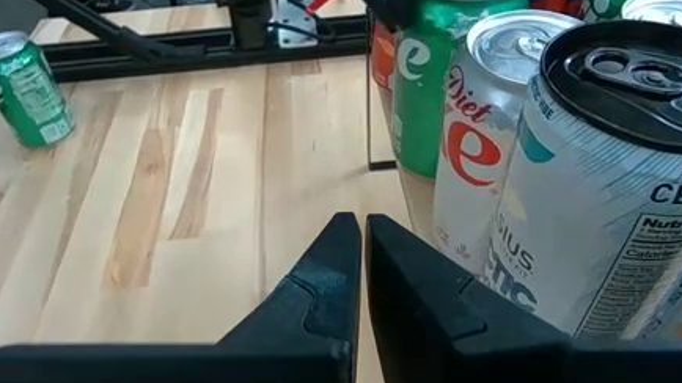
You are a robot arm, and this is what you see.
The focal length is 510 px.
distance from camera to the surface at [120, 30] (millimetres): 622
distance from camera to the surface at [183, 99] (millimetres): 627
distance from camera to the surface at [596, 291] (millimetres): 145
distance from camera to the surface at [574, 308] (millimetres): 154
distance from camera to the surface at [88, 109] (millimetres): 620
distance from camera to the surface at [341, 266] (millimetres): 81
